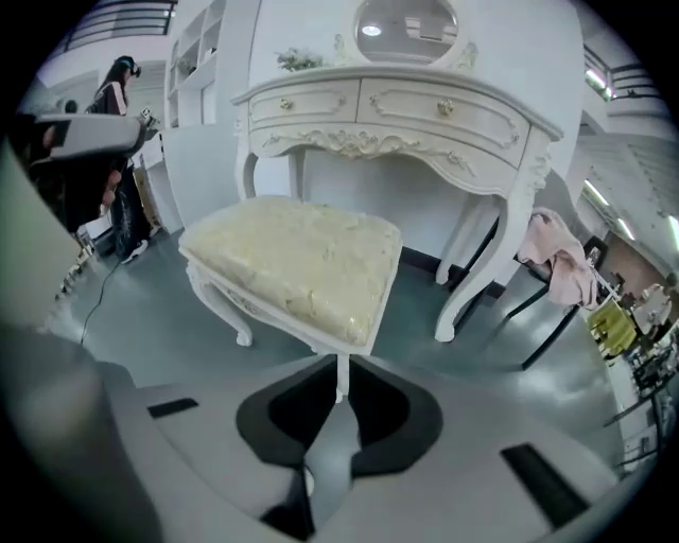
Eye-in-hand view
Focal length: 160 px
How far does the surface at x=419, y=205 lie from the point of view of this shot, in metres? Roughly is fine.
0.72m
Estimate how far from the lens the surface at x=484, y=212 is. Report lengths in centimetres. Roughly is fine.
53cm
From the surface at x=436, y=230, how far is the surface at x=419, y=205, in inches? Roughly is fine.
7in
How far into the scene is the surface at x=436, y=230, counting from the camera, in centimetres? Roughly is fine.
76cm
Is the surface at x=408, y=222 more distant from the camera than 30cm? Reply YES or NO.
YES
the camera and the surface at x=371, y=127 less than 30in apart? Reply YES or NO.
YES
